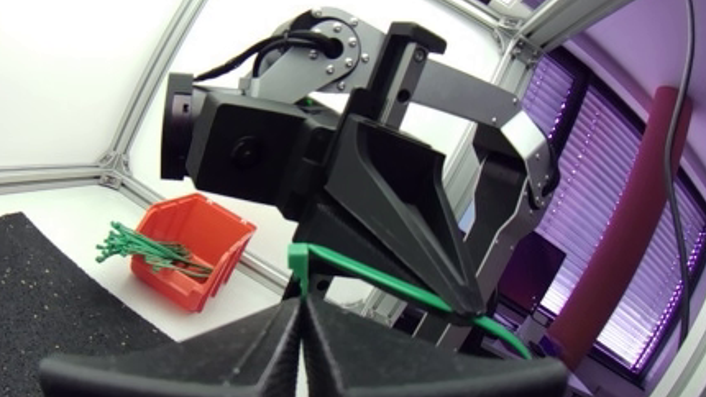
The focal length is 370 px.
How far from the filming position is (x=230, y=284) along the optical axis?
2.282 ft

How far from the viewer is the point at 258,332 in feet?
0.221

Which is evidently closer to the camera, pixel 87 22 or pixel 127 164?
pixel 87 22

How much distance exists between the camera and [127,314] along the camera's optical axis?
408 mm

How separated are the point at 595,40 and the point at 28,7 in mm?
2977

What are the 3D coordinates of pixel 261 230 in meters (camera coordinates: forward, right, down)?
(0.811, -0.202, 0.072)

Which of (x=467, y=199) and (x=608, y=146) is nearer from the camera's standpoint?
(x=467, y=199)

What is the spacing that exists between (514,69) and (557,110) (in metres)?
2.136

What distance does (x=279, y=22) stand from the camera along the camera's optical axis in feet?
2.506

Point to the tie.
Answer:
[383,278]

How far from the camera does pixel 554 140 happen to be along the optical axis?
2.444 m

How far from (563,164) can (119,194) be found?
8.932ft

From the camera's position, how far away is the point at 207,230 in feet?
2.260

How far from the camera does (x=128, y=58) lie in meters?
0.679

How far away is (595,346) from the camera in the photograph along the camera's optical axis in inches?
98.36

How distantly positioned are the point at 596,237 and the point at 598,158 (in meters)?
0.600

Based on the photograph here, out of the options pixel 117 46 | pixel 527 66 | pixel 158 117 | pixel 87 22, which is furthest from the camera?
pixel 158 117

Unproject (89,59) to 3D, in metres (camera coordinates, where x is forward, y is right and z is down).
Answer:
(0.562, -0.508, -0.283)
